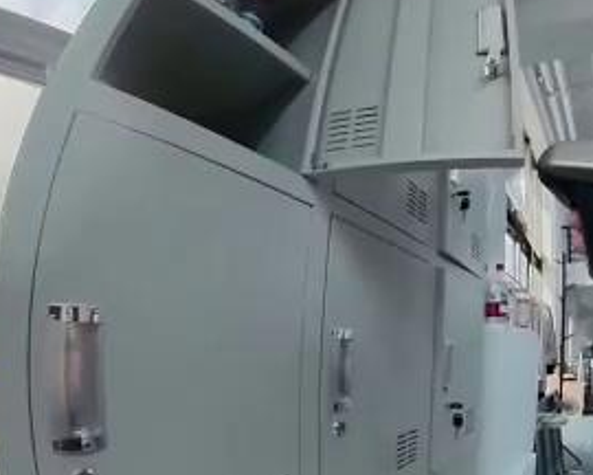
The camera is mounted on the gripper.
- Estimate how far from the lens pixel (583, 91) is. Tell me briefly.
- The depth of pixel (583, 91) is 3962 millimeters.
- Depth-wise, pixel (453, 447) or the open door at (433, 53): which comes first? Answer in a sentence.
- Between pixel (453, 447) and the open door at (433, 53), the one more in the foreground is the open door at (433, 53).
- Estimate the camera's range to pixel (172, 399). Tell me briefly.
- The range from the camera to pixel (172, 399) is 282 millimeters.
- Say the depth of pixel (427, 302). Answer in a sentence.
- From where the picture was taken, pixel (427, 302) is about 577 millimeters away.
- Estimate the distance from the camera to pixel (172, 271). Tell me briefly.
- Looking through the camera, pixel (172, 271) is about 311 millimeters away.
